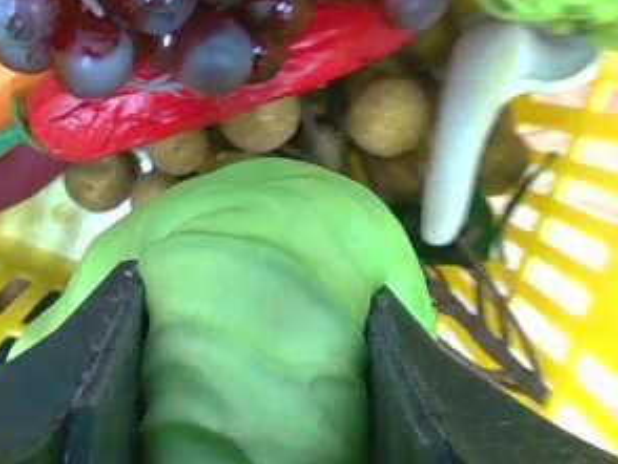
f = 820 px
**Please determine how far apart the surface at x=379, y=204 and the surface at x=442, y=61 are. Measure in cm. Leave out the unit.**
14.3

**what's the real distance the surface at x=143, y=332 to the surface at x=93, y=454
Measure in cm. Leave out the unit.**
3.8

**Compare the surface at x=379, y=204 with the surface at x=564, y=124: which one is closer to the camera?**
surface at x=379, y=204

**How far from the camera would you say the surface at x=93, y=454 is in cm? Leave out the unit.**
8.5

